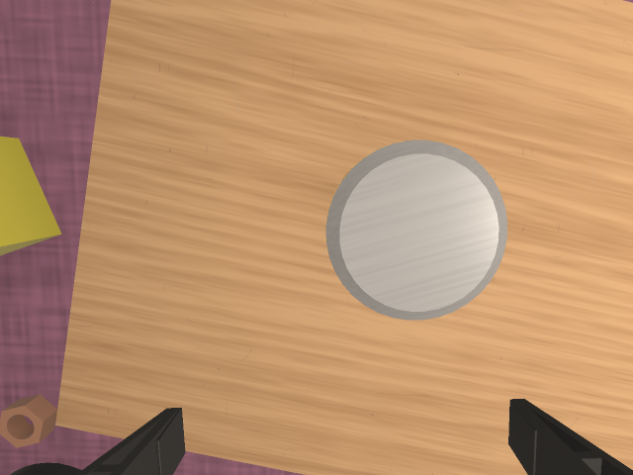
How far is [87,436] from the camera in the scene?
284 mm

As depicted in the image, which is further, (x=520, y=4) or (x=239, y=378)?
(x=239, y=378)

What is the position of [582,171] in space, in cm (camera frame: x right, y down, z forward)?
(15.9, -3.9, 23.6)

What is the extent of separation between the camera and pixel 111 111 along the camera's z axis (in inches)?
9.85

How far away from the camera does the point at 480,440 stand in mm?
265

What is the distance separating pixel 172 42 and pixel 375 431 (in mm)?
268

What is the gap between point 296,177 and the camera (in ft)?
0.815

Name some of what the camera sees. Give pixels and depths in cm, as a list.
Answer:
- can (416, 230): 11.5 cm
- nut (21, 427): 27.9 cm

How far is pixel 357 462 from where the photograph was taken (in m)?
0.273

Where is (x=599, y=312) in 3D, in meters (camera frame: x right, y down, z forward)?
(0.178, 0.047, 0.247)

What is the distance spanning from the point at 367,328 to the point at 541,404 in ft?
0.409

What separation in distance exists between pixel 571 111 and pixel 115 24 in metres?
0.266

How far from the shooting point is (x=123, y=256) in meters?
0.263

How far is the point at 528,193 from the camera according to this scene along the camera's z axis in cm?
24.0

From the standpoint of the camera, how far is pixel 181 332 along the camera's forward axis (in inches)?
10.53

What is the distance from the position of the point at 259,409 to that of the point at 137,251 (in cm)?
12.6
